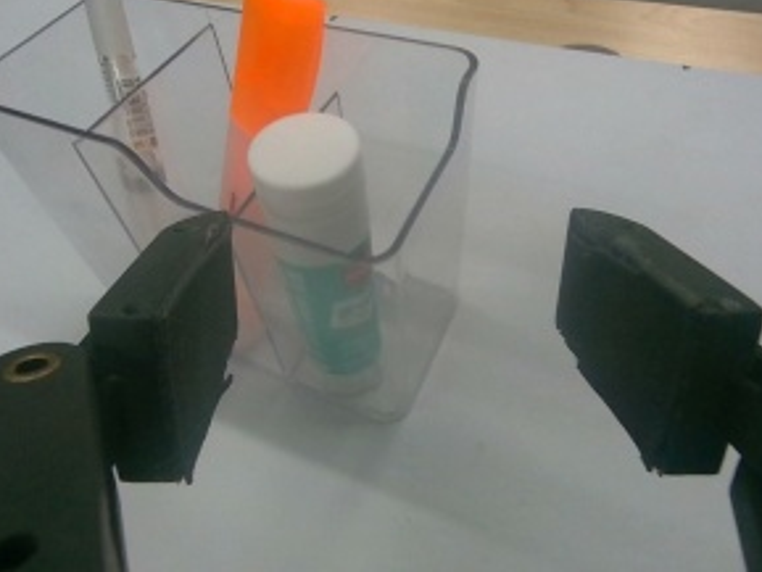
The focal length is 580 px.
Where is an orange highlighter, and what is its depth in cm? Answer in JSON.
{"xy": [283, 9], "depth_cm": 13.8}
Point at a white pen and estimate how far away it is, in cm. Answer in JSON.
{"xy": [119, 46], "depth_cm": 17.9}
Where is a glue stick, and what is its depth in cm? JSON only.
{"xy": [307, 159], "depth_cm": 12.7}
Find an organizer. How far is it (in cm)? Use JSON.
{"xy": [394, 80], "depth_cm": 15.9}
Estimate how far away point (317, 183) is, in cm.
12.4
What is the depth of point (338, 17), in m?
0.401
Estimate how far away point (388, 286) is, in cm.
13.0
